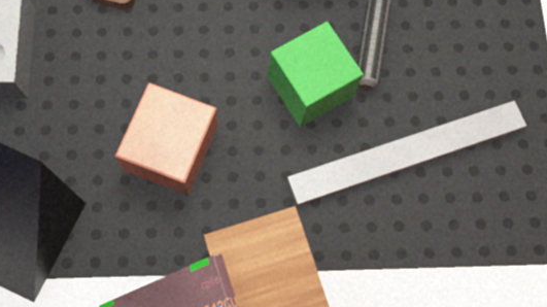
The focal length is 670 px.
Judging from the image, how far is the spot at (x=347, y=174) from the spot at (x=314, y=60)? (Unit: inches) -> 3.3
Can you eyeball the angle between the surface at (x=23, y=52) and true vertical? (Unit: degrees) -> 0
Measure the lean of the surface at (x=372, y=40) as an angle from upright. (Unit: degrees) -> 80
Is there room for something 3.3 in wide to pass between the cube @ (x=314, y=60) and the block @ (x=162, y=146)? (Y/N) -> N.
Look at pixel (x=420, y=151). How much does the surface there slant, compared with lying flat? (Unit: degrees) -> 0
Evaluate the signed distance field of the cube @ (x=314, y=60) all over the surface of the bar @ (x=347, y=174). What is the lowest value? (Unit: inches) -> 1.3
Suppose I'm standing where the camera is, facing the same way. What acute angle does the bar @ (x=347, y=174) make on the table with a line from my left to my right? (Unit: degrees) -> 20
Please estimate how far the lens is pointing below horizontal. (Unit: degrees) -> 74
